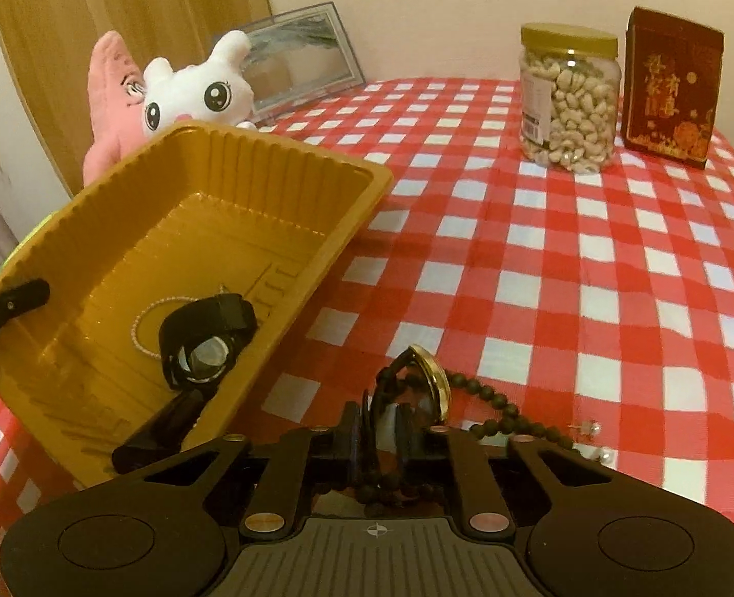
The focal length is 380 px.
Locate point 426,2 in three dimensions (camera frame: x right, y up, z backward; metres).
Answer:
(0.097, 0.504, -0.503)

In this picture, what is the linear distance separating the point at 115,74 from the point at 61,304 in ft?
1.006

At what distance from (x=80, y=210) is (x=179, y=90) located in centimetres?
15.8

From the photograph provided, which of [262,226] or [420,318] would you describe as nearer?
[420,318]

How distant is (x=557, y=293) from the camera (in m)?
0.227

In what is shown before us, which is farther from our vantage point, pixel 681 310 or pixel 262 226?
pixel 262 226

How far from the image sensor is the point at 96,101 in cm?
34.3

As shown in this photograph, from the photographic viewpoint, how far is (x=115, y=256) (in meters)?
0.273

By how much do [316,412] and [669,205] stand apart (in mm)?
349

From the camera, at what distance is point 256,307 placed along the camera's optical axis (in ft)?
0.862

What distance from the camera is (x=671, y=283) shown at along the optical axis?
0.687 ft

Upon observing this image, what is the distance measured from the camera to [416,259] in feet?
0.903

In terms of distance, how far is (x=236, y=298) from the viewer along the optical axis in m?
0.198

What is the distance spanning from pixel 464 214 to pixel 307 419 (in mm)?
202

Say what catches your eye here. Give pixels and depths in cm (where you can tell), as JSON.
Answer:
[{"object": "black watch", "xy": [203, 339], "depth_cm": 19.3}, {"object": "tray", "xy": [223, 181], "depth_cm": 32.0}, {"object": "gold ring", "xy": [433, 375]}, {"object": "dark red box", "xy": [672, 83]}, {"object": "cashew jar", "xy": [567, 103], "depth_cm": 27.8}, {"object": "thin pearl chain", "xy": [144, 318]}]

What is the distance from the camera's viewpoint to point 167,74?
319 mm

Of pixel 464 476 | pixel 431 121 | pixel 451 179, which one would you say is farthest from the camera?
pixel 431 121

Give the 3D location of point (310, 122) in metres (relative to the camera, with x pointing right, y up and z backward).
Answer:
(-0.086, 0.267, -0.535)
